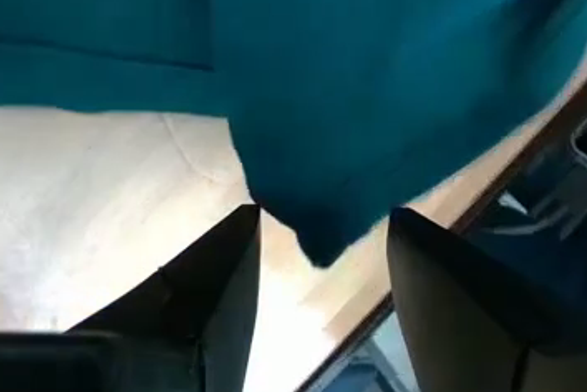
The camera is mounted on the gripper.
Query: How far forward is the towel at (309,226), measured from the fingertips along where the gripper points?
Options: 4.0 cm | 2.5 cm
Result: 2.5 cm
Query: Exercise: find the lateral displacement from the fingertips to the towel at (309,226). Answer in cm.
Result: Left by 0.1 cm
